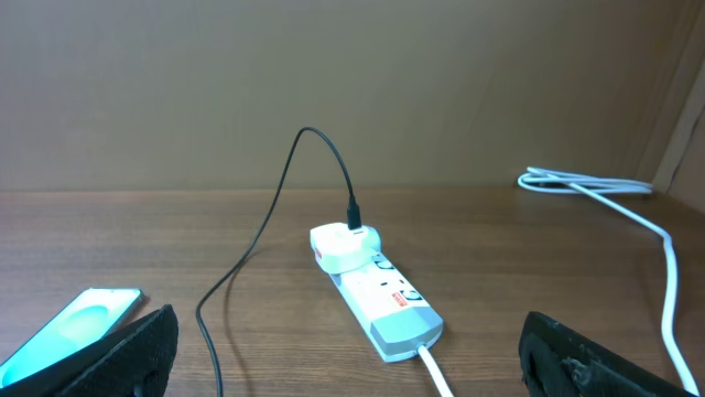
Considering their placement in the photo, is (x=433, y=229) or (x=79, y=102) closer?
(x=433, y=229)

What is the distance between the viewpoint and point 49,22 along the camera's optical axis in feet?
1.75

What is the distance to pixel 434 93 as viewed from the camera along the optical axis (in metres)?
0.58

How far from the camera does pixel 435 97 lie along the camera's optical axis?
0.58 m

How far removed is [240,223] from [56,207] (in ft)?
1.07

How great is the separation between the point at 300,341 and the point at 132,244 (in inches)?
11.83

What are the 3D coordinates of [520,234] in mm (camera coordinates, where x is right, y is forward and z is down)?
(239, 497, 51)

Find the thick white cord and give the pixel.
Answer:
(596, 186)

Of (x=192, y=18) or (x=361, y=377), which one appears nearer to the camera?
(x=361, y=377)

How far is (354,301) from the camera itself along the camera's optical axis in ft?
1.16

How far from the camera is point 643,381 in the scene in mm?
60

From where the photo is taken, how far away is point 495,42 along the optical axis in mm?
549

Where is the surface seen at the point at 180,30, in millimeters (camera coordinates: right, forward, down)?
(-256, 538, -253)

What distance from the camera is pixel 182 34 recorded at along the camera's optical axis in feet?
1.77

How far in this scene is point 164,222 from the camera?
0.54m

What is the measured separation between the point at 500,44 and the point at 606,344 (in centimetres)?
43.5

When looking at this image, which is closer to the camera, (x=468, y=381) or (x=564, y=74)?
(x=468, y=381)

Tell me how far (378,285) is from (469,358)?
0.344ft
